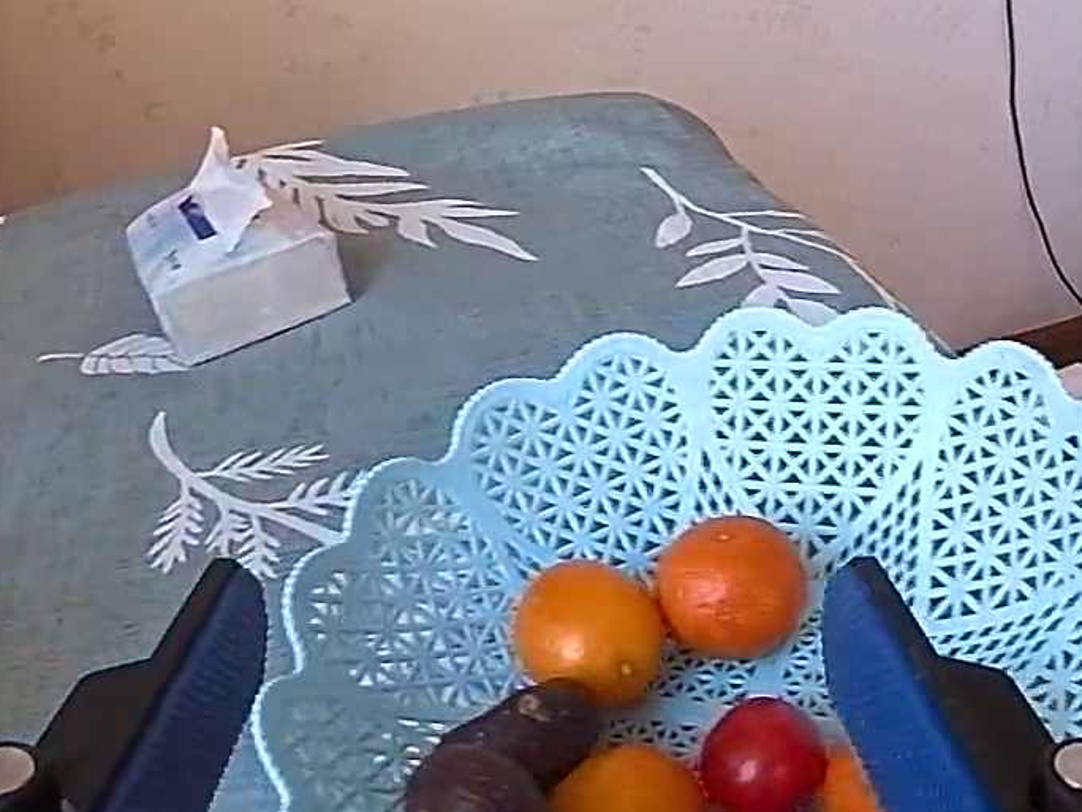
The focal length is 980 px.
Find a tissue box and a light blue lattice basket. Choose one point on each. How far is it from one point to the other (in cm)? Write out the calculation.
Tissue box: pixel (269, 279), depth ≈ 45.5 cm
Light blue lattice basket: pixel (1006, 500), depth ≈ 23.6 cm
Offset across the image ≈ 26.2 cm
Depth offset = 45.5 - 23.6 = 21.9 cm
Straight-line distance = √(offset across the image² + depth offset²) = √(26.2² + 21.9²) = 34.1 cm
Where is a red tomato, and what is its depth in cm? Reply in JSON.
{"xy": [761, 765], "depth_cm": 19.0}
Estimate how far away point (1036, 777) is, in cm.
7.2
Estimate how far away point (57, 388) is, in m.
0.450
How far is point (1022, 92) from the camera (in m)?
1.361
